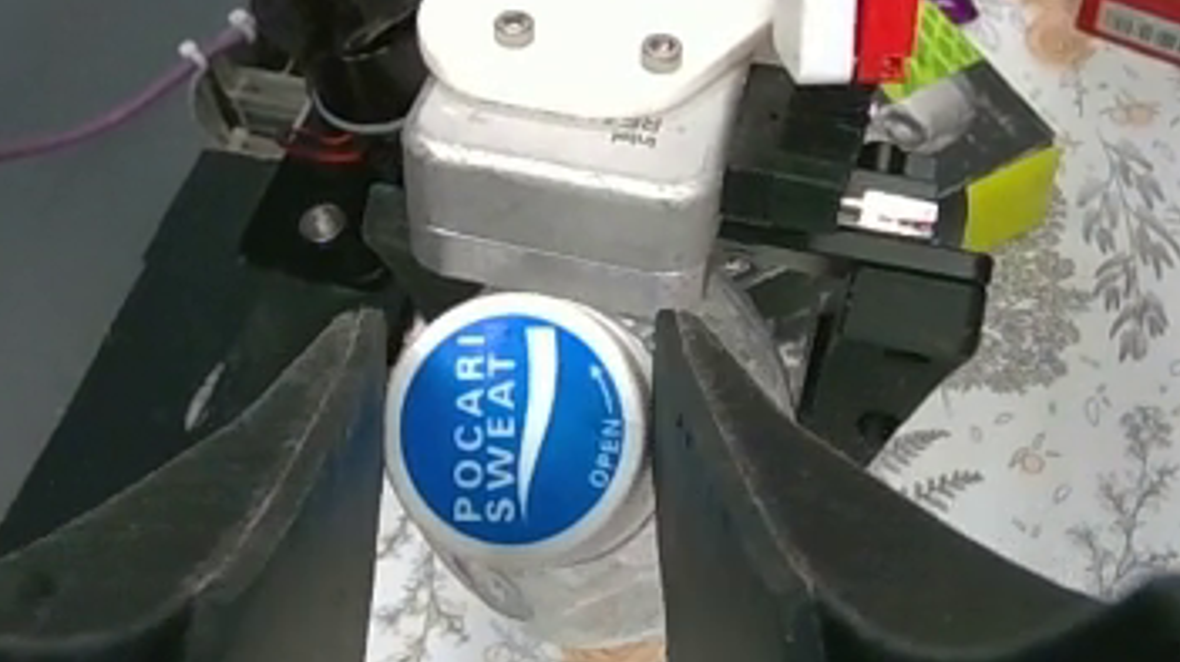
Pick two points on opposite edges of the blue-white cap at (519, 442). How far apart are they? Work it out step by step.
True size ≈ 2.8 cm
Edge pixels: (519, 294), (519, 562)
Size in the image = 562 - 294 = 268 px
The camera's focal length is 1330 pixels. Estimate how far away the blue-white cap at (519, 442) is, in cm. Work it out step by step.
Distance = focal length * true size / size in the image = 1330 * 2.8 / 268 = 13.9 cm
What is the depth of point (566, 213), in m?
0.167
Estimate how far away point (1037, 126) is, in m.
0.500
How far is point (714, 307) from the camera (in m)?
0.186
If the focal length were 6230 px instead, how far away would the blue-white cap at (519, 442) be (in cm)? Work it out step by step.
Distance = focal length * true size / size in the image = 6230 * 2.8 / 268 = 65.1 cm
